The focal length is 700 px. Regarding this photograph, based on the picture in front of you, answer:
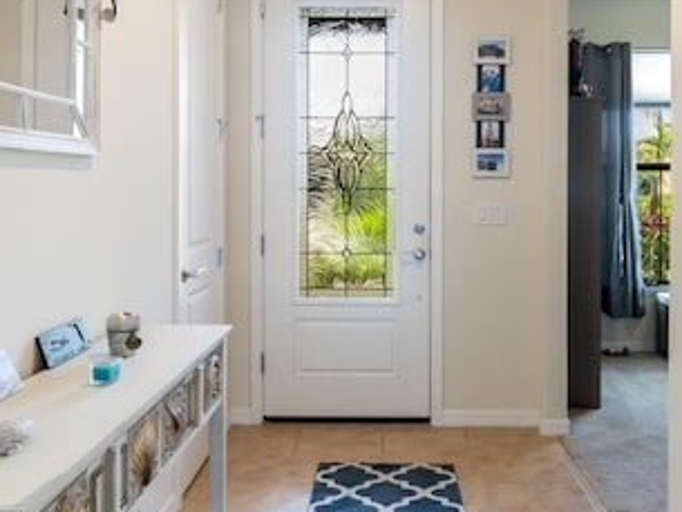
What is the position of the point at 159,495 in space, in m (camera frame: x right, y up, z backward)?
(-0.65, -0.86, -2.57)

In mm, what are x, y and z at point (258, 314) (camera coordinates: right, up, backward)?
(-440, -303, -3746)

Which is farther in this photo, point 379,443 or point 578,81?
point 578,81

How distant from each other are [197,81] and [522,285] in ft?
6.38

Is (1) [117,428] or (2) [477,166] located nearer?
(1) [117,428]

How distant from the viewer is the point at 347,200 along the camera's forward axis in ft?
12.1

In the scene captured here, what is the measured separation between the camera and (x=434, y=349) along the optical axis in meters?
3.75

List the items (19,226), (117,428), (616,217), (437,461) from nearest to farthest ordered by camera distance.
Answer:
1. (117,428)
2. (19,226)
3. (437,461)
4. (616,217)

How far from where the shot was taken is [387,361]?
3776 millimetres

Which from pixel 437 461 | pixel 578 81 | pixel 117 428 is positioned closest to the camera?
pixel 117 428

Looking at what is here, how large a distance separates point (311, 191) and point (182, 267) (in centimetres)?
112

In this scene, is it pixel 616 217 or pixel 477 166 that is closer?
pixel 477 166

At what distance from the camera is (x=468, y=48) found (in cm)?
359

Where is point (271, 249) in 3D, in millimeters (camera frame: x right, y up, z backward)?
(-368, 42, -3723)

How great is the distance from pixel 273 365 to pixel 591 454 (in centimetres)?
164

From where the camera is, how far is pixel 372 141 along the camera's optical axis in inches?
145

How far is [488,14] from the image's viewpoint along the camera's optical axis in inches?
141

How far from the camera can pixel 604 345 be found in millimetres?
5440

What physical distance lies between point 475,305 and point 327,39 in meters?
1.61

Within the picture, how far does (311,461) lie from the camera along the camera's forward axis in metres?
3.28

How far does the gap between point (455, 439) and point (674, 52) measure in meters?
2.25

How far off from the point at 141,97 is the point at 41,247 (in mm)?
837

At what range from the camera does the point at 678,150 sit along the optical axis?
6.28 feet
